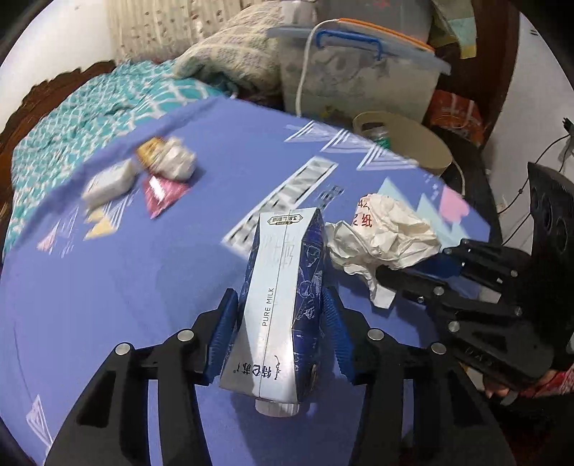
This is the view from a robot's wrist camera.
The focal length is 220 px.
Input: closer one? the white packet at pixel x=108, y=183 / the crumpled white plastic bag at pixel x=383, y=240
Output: The crumpled white plastic bag
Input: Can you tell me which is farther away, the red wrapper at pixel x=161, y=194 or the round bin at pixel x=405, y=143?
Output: The round bin
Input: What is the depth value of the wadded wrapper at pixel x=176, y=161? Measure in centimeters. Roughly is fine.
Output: 24 cm
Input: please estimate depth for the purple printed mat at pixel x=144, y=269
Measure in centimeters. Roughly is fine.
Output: 19 cm
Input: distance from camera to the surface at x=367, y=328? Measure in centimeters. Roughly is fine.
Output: 8 cm
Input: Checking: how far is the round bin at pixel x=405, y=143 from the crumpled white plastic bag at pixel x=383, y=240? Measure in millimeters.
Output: 428 mm
